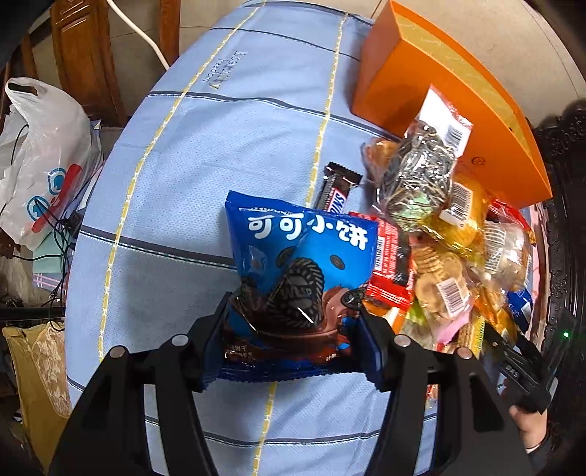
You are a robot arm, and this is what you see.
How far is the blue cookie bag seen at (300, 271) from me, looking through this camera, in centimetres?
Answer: About 8.5 centimetres.
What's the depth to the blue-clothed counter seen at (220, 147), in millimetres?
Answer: Somewhere near 185 millimetres.
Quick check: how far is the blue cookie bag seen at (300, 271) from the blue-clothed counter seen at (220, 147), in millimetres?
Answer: roughly 155 millimetres
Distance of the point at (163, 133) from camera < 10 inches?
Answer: yes
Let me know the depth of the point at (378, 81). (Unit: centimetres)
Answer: Roughly 16.6 centimetres.
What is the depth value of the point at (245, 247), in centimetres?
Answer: 8.8 centimetres or so.
